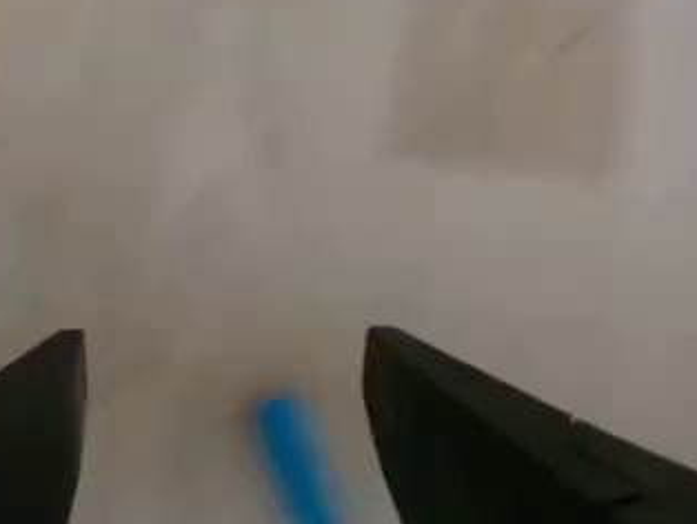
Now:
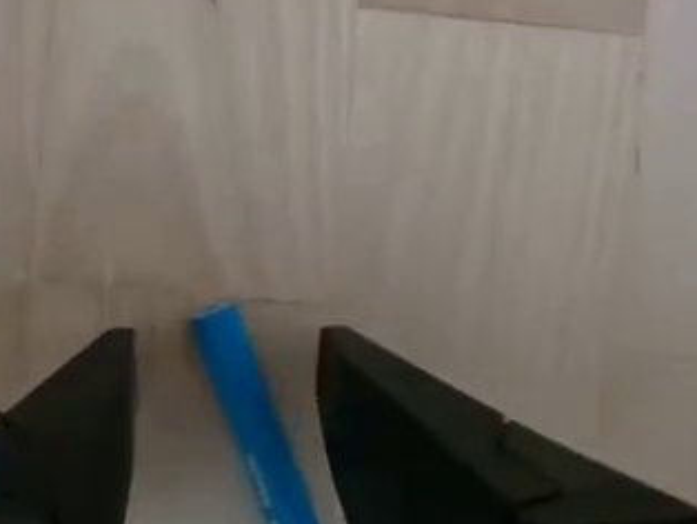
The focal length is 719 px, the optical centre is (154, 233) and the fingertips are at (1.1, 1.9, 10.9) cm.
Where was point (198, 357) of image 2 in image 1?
[257, 441]
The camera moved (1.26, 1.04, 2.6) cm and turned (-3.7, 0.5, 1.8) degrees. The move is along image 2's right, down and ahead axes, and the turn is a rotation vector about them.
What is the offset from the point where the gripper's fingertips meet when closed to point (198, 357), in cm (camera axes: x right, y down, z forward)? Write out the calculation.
Match in image 1: (257, 441)
Lens distortion: small
Corrected for the turn = (257, 441) rotated by (3.7, -0.5, -1.8) degrees = (255, 388)
Disparity in x = 255 - 198 = 57 px
Pixels from centre = 255 - 154 = 101 px
Depth = (focal length * move right - pixels from centre * move ahead) / disparity = (719 * 1.26 - 101 * 2.6) / 57 = (905.94 - 262.6) / 57 = 643.34 / 57 = 11.3 cm
Right of the camera = (x - centre x) * depth / focal length = (198 - 154) * 11.3 / 719 = 0.7 cm
Down from the camera = (y - centre y) * depth / focal length = (357 - 233) * 11.3 / 719 = 1.9 cm
From the fingertips = (right, down, depth) - fingertips = (0.7, 1.9, 11.3) - (1.1, 1.9, 10.9) = (-0.4, 0.0, 0.4) cm
Between the fingers? yes
